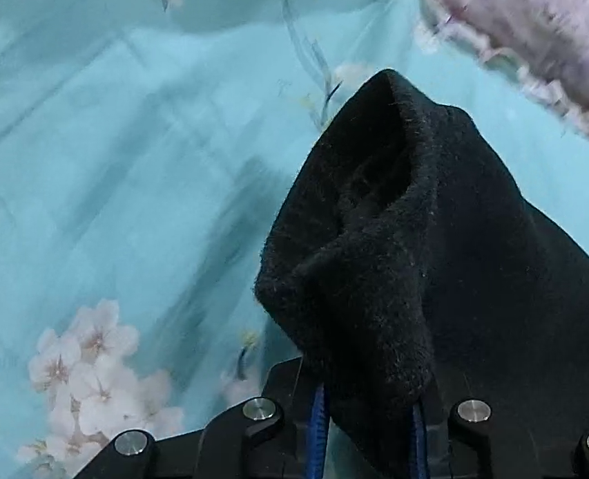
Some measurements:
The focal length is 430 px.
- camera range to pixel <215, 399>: 0.133 meters.
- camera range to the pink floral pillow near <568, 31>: 0.339 meters.
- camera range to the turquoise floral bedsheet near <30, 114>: 0.133 meters.
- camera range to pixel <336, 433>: 0.139 meters.
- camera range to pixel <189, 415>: 0.127 meters.
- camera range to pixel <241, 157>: 0.179 meters.
